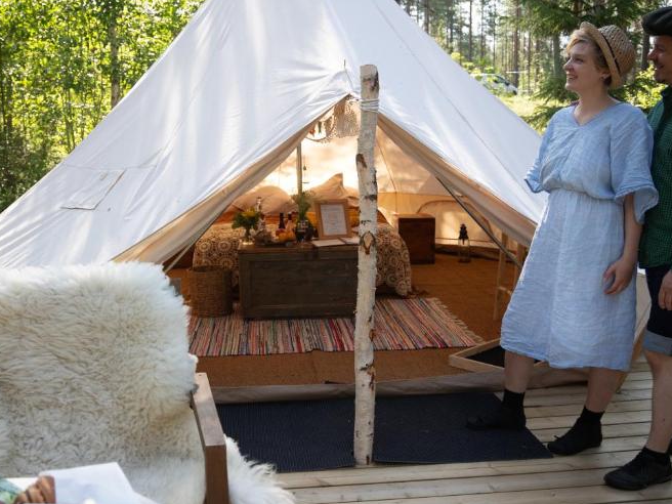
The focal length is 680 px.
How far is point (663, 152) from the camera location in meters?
2.41

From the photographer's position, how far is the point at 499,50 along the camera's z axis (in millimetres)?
41868

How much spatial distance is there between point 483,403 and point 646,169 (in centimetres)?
136

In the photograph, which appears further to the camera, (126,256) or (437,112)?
(437,112)

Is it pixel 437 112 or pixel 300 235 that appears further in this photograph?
pixel 300 235

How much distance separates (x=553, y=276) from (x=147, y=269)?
1538 millimetres

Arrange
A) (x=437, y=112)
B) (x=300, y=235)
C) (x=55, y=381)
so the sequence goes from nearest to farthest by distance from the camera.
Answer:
(x=55, y=381), (x=437, y=112), (x=300, y=235)

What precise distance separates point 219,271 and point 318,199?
99 centimetres

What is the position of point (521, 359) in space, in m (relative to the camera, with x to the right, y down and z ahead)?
(0.75, 0.44, 2.84)

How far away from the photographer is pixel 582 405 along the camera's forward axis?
3304 millimetres

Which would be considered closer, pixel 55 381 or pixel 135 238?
pixel 55 381

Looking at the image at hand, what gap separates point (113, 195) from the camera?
3237mm

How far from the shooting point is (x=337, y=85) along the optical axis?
3079 mm

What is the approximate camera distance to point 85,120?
910cm

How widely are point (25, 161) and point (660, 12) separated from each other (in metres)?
8.07

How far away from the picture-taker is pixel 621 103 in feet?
8.26

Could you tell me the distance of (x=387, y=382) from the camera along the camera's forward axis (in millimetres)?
3270

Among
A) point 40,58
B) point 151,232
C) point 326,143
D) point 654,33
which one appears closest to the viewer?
point 654,33

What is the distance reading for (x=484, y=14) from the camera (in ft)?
117

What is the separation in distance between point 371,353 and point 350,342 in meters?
1.49

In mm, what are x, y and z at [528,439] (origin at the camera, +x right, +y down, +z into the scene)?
(793, 784, 2889)

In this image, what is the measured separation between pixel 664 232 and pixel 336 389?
1.56 metres

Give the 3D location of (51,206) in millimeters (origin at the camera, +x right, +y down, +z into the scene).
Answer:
(-1486, -239, 3422)
